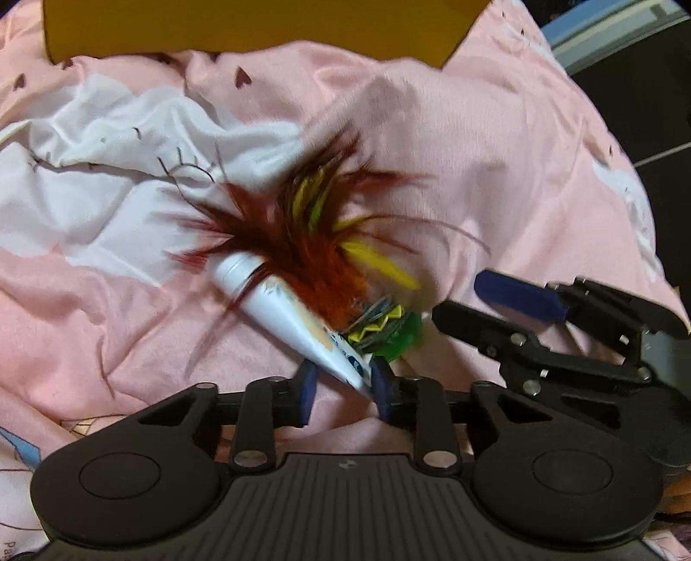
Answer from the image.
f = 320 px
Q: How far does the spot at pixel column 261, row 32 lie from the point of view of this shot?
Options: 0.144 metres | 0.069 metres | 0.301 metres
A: 0.144 metres
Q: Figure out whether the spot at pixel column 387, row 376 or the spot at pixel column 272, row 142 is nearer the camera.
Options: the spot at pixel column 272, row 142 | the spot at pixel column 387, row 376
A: the spot at pixel column 387, row 376
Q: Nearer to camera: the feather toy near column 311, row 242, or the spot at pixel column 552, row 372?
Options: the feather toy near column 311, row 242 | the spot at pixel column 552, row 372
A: the spot at pixel column 552, row 372
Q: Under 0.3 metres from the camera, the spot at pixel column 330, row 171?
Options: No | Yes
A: Yes
